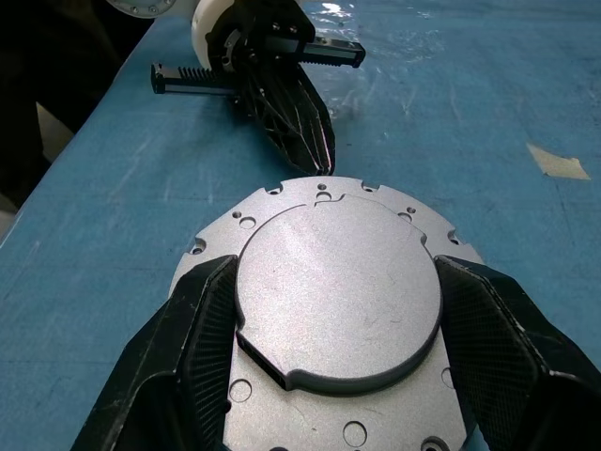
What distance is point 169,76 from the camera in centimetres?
18.6

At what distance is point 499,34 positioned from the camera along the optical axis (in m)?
0.331

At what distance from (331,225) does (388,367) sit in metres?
0.040

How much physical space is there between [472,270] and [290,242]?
0.149 feet

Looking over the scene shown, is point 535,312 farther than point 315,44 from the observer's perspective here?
No

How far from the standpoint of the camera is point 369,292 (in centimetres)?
9.1

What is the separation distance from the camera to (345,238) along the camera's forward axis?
0.333 feet

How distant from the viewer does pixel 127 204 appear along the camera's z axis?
18.2cm

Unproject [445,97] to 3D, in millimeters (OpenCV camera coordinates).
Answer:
(105, -92, 257)

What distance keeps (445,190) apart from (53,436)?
0.632 feet

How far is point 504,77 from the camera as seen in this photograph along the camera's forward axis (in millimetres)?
279

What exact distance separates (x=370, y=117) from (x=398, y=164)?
0.152ft

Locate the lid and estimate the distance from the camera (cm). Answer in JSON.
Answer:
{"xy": [339, 281], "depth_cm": 9.3}

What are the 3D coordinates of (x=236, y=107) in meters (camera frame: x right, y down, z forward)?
(-0.036, -0.075, 0.228)

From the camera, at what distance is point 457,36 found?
1.069ft

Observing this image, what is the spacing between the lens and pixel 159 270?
156 millimetres

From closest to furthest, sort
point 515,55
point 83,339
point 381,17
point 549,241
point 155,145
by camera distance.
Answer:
point 83,339, point 549,241, point 155,145, point 515,55, point 381,17
